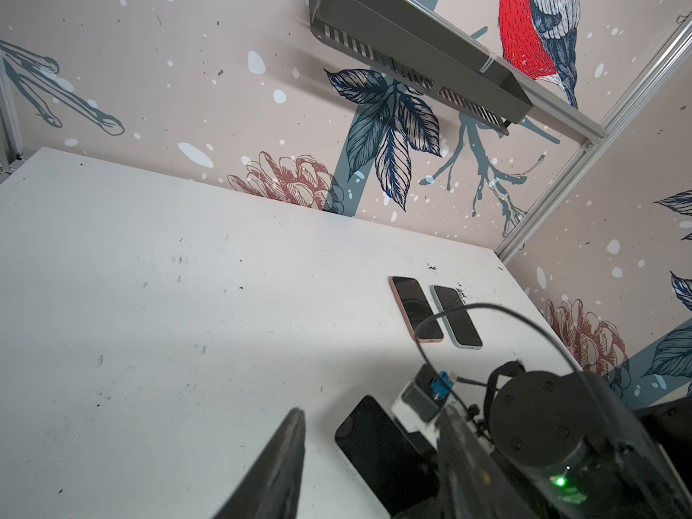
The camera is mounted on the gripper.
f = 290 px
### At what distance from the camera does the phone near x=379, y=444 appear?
approx. 0.322 m

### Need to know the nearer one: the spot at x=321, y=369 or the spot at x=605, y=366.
the spot at x=321, y=369

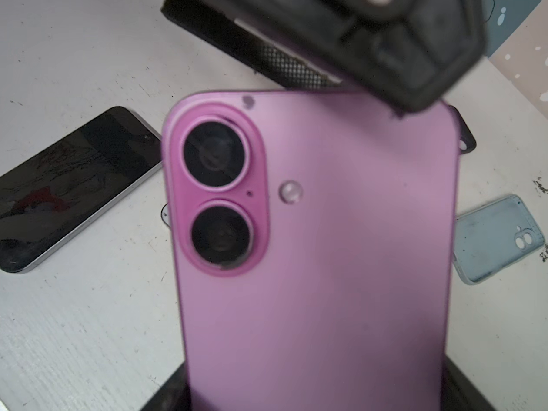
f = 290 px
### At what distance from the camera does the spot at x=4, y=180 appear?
approx. 0.272 m

